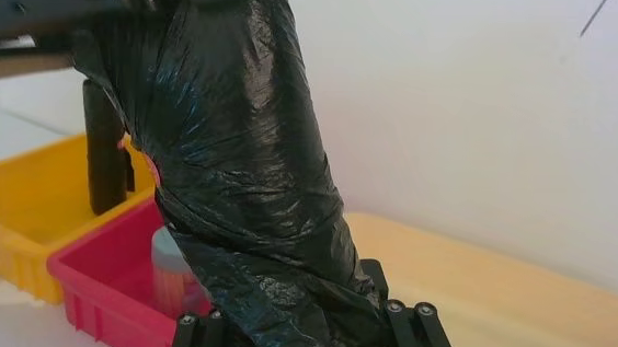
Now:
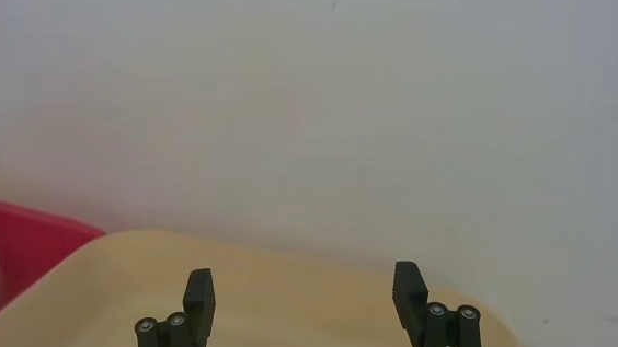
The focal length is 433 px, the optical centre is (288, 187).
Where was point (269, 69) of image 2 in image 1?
[491, 102]
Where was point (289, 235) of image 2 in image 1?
[471, 237]
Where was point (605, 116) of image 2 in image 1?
out of view
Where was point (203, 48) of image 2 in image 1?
[436, 79]
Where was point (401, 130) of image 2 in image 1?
[599, 165]
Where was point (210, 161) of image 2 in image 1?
[415, 168]
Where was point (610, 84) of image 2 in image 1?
out of view
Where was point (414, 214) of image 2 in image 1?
[593, 233]
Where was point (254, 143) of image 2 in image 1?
[460, 159]
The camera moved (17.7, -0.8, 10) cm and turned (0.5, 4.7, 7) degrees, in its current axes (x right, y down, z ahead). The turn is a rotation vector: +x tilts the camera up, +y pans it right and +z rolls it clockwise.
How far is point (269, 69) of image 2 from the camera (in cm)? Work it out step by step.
Same point in image 1: (491, 102)
Lens distortion: small
Corrected for the turn = (491, 102) rotated by (-0.5, -4.7, -7) degrees = (438, 88)
Parallax in x = 438 - 269 = 169 px
Pixels from centre = 438 - 288 = 150 px
Depth = (focal length × move right - pixels from centre × move ahead) / parallax = (433 × 17.7 - 150 × 10) / 169 = (7664.1 - 1500) / 169 = 6164.1 / 169 = 36.5 cm
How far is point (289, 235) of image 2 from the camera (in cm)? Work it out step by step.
Same point in image 1: (471, 237)
Lens distortion: small
Corrected for the turn = (471, 237) rotated by (-0.5, -4.7, -7) degrees = (435, 219)
Parallax in x = 435 - 289 = 146 px
Pixels from centre = 435 - 288 = 147 px
Depth = (focal length × move right - pixels from centre × move ahead) / parallax = (433 × 17.7 - 147 × 10) / 146 = (7664.1 - 1470) / 146 = 6194.1 / 146 = 42.4 cm
